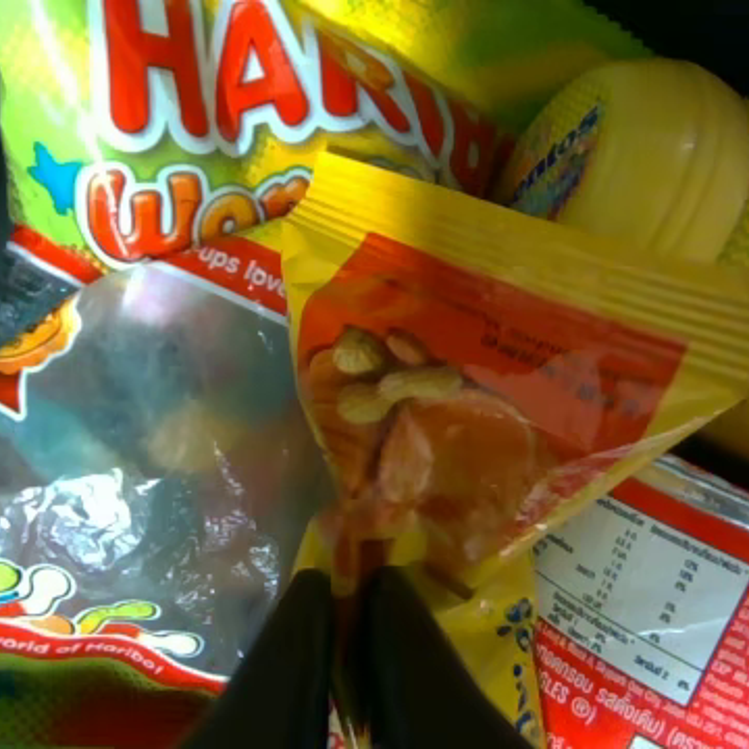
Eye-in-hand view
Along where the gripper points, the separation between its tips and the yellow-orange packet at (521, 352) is 9 millimeters.
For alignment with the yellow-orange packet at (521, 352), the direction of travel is right.
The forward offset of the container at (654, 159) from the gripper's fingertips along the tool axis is 34 millimeters.
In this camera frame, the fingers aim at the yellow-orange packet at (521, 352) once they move up.
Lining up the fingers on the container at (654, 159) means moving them 47 millimeters right and 58 millimeters up.
